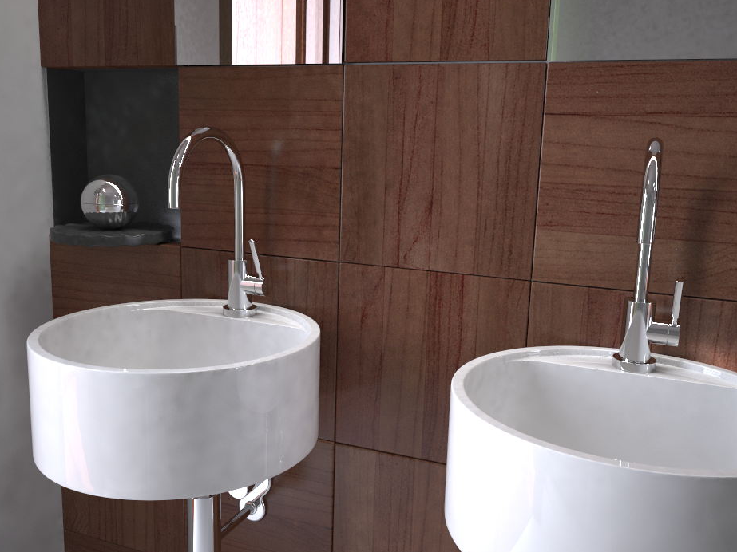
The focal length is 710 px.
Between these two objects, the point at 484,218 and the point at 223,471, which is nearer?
the point at 223,471

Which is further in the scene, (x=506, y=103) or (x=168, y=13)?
(x=168, y=13)

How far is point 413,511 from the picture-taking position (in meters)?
1.20

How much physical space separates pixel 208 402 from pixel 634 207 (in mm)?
634

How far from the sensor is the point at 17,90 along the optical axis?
1.30 meters

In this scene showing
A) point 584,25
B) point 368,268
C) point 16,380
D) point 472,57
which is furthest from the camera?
point 16,380

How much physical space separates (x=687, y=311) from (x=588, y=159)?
0.83ft

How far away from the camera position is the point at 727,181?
3.08ft

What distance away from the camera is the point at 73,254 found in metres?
1.39

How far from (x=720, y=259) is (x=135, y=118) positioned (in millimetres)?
1096

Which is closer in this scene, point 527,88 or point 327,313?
point 527,88

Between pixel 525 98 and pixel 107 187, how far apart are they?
749mm

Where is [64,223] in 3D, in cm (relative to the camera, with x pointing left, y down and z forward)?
(62, -11, 144)

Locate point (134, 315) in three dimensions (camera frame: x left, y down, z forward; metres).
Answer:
(0.40, 0.07, 1.21)

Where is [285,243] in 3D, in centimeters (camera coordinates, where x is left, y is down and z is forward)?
(14, -6, 121)

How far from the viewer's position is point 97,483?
2.92 ft

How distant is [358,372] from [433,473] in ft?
0.67

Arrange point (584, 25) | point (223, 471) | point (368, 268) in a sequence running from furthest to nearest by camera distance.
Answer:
1. point (368, 268)
2. point (584, 25)
3. point (223, 471)

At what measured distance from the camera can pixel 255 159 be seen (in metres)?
1.20

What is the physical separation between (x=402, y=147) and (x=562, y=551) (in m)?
0.64

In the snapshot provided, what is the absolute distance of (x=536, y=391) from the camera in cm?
100

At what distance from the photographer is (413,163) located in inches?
43.2

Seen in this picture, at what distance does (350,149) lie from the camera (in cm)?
113
